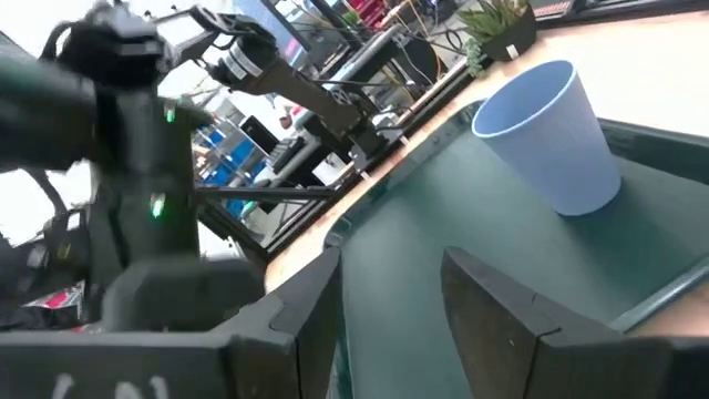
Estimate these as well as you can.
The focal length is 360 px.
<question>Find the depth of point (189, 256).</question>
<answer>Roughly 0.21 metres.</answer>
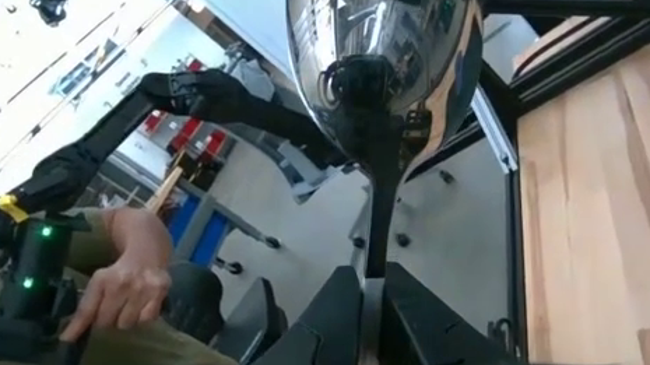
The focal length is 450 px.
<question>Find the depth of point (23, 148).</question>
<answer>Roughly 4.38 metres.</answer>
